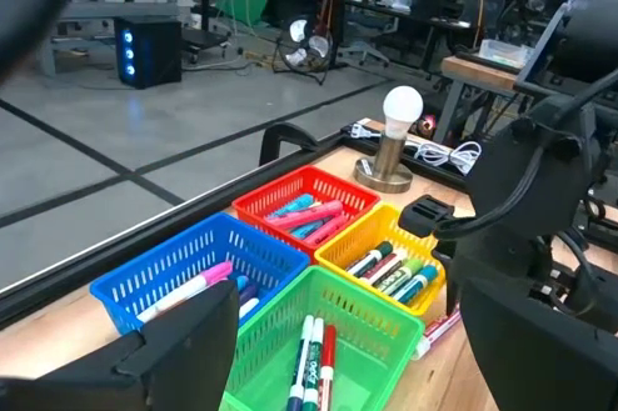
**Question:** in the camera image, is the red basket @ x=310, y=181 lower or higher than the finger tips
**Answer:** Higher

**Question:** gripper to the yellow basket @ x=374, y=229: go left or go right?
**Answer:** Right

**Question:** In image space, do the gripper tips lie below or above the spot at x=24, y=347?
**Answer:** Above

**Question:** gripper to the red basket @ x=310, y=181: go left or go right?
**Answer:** Left

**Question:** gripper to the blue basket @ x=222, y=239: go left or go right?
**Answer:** Left

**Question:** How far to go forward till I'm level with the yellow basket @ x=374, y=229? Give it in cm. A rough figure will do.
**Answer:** Around 37 cm

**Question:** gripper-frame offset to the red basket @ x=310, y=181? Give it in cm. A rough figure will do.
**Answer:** 2 cm left; 7 cm down; 44 cm forward

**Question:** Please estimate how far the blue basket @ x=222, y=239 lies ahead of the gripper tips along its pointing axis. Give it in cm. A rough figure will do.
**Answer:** Around 29 cm

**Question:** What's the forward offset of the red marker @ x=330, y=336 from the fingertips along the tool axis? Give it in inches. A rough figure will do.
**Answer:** Around 8 in

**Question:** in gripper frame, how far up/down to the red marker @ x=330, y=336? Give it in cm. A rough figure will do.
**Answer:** 16 cm down

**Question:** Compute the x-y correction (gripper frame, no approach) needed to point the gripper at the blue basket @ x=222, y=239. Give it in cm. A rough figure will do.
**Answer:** 11 cm left; 10 cm down

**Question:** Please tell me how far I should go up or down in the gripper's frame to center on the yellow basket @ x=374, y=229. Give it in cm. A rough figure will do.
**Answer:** 11 cm down

